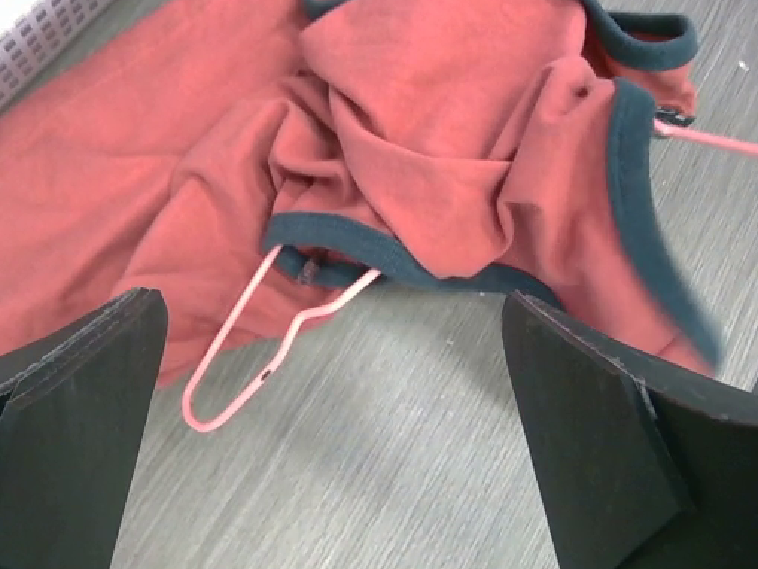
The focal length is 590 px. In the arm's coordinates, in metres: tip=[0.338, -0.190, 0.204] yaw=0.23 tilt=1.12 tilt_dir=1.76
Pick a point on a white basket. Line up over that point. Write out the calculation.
White basket: at (48, 15)
Spot straight below the gripper: (311, 346)
Error right in the picture ≈ -0.137 m
Error up in the picture ≈ 0.160 m
Picture right, in the arm's axes = (cos(yaw), sin(yaw)) = (cos(0.23), sin(0.23)) = (0.974, 0.228)
Picture up, in the arm's axes = (-sin(yaw), cos(yaw)) = (-0.228, 0.974)
Move = error right × picture right + error up × picture up = -0.137 × (0.974, 0.228) + 0.160 × (-0.228, 0.974) = (-0.170, 0.125) m
Goal = tip + move = (0.338, -0.190) + (-0.170, 0.125) = (0.168, -0.065) m
Distance to move = √((-0.170)² + 0.125²) = 0.211 m
Lined up already (within 0.02 m)? 0.211 ≥ 0.02, so no
